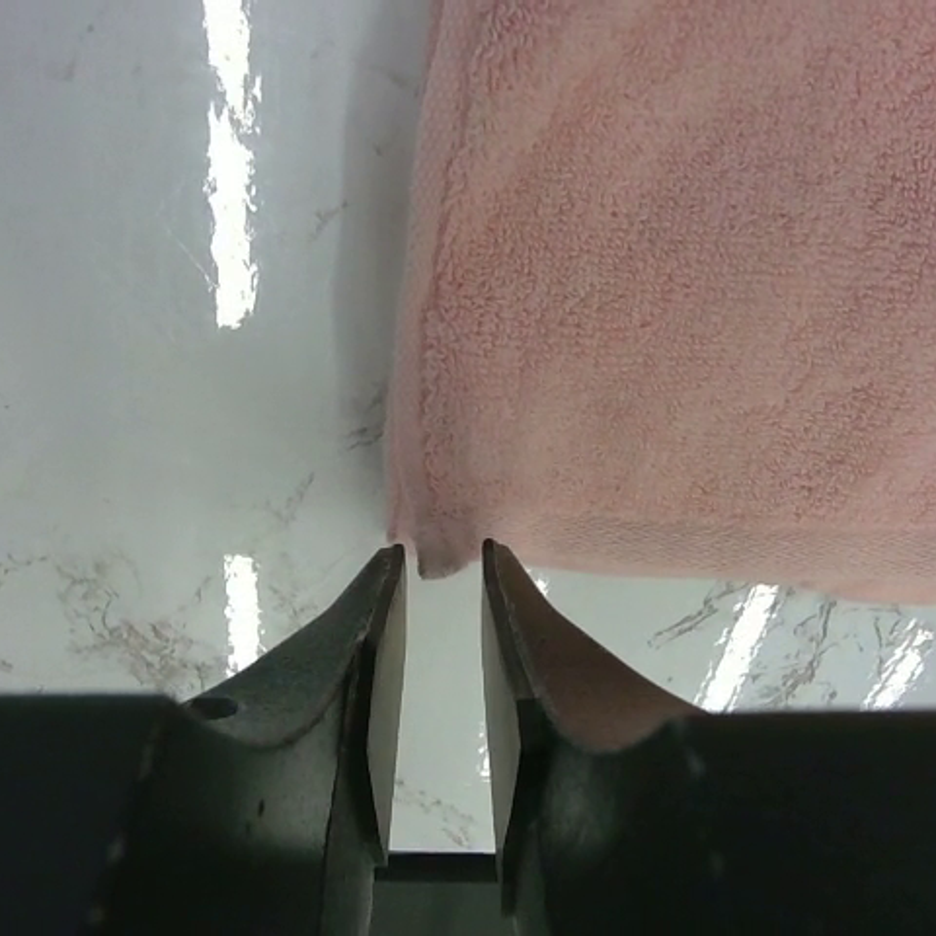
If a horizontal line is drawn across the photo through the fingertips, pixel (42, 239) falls above it.
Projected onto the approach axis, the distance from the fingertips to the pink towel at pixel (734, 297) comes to 4 centimetres.
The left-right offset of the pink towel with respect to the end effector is 6 centimetres right.
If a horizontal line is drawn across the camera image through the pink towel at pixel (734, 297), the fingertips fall below it.
